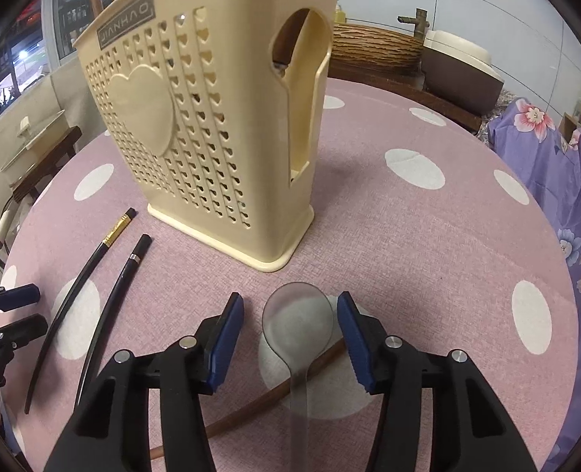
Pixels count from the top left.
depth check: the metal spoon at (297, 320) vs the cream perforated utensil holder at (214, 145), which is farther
Farther: the metal spoon
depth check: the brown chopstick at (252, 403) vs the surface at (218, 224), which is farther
Farther: the surface at (218, 224)
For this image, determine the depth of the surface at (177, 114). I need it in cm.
Estimated at 7.2 cm.
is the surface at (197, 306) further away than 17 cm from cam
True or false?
False.
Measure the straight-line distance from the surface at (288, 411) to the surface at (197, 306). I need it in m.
Approximately 0.078 m.
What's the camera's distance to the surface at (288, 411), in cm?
9.0 cm or so.
